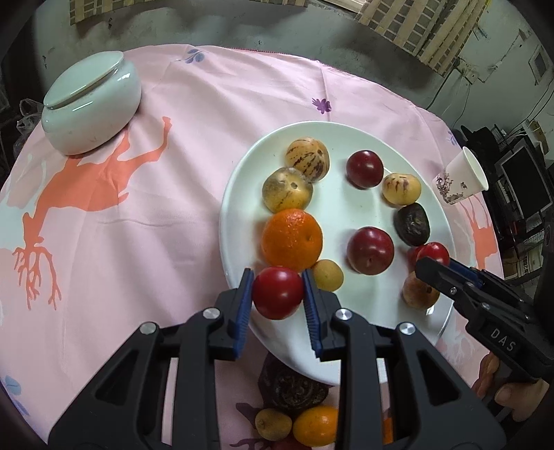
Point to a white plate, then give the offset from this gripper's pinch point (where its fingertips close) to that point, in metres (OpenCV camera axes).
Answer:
(341, 215), offset (0.063, -0.040, 0.071)

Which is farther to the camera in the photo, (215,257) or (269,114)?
(269,114)

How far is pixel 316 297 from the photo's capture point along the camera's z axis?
0.304 feet

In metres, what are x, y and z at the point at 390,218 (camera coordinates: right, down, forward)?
(0.127, -0.002, 0.216)

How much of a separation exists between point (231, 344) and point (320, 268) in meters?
0.095

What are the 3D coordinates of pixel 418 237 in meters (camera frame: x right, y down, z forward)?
(0.150, 0.018, 0.190)

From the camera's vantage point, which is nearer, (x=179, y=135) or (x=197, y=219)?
(x=197, y=219)

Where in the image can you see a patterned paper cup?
[464,180]

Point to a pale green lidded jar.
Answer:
(90, 103)

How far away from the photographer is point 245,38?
587mm

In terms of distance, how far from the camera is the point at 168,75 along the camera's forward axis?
0.739ft

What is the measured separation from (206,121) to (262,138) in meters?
0.082

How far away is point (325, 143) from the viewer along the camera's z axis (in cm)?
22.0

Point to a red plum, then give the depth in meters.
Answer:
(277, 294), 0.105 meters

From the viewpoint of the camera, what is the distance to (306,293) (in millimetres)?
104

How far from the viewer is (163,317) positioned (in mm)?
128

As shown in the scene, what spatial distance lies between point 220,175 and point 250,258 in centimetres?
8.4

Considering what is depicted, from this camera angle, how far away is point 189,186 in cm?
17.6

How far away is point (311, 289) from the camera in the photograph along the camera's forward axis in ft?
0.328

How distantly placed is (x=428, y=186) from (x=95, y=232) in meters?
0.367

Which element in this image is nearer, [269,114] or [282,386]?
[282,386]
